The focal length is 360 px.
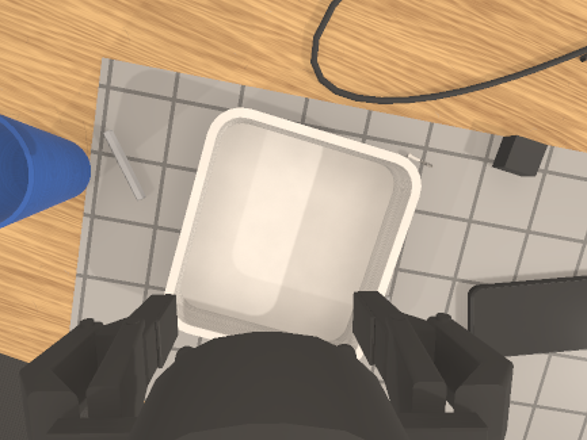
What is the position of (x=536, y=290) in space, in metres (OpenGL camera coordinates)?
(0.222, -0.065, -0.357)

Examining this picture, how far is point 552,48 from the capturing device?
0.334 m

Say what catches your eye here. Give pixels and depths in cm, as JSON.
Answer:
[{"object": "tray", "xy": [288, 229], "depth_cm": 32.8}, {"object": "block", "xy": [519, 156], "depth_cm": 32.7}, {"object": "phone", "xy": [549, 314], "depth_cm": 36.2}]

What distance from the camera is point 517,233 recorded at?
355mm

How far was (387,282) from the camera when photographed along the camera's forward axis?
30.5 centimetres

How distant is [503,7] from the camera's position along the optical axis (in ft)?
1.065

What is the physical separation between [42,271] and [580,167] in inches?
19.52

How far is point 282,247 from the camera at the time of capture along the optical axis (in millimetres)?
330

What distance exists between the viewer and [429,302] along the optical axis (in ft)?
1.169

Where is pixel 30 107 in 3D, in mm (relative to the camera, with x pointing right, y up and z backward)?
(-224, 96, -292)

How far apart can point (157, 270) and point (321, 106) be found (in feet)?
0.678

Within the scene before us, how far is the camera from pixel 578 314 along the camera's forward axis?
14.37 inches

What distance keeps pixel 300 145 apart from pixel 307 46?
0.083 meters

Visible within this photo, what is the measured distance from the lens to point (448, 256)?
0.351m
